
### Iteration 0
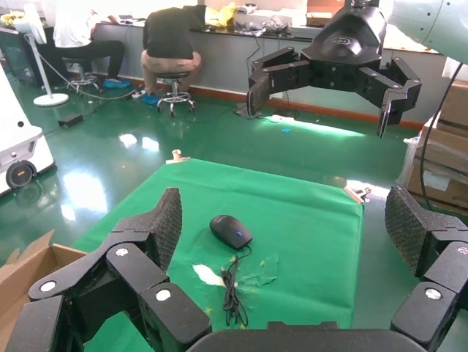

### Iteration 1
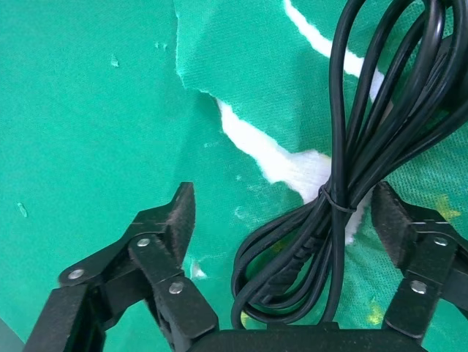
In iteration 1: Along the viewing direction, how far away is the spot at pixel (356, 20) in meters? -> about 0.14 metres
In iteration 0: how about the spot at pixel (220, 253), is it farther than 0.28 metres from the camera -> yep

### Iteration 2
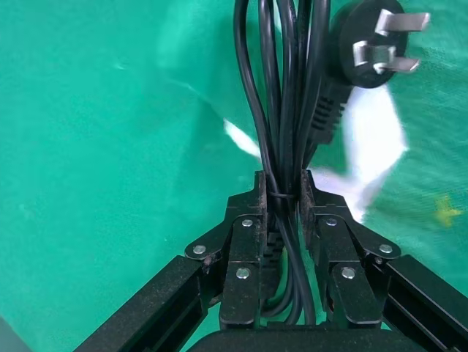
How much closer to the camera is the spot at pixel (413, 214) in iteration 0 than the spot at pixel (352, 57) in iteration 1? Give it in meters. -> 0.02 metres
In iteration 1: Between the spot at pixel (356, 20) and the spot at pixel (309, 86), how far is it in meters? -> about 0.04 metres

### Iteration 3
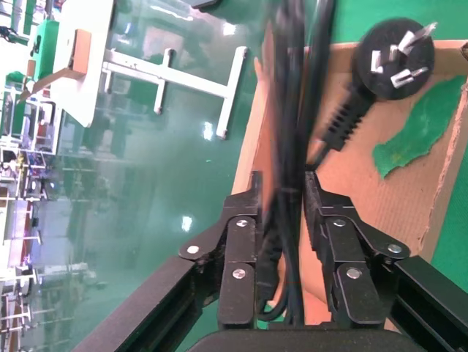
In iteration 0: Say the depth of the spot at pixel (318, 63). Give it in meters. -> about 0.32 metres
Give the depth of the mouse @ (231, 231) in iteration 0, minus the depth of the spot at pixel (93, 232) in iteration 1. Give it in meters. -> 0.40 metres
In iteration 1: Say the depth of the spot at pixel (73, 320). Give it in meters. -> about 0.08 metres
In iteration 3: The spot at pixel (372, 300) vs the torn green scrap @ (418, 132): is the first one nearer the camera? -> yep
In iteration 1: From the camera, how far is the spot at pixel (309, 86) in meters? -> about 0.16 metres
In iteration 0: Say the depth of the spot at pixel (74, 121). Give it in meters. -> about 2.62 metres
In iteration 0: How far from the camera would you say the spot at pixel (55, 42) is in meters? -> about 2.99 metres
